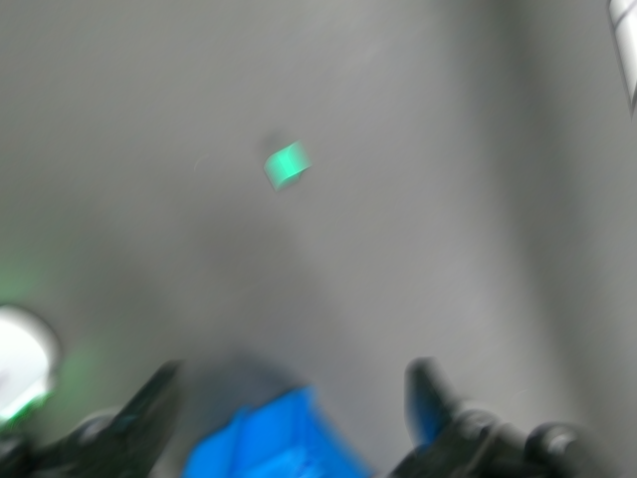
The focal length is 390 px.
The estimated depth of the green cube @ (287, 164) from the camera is 0.503 m.
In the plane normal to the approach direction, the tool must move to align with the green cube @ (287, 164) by 0.035 m left and 0.134 m up.
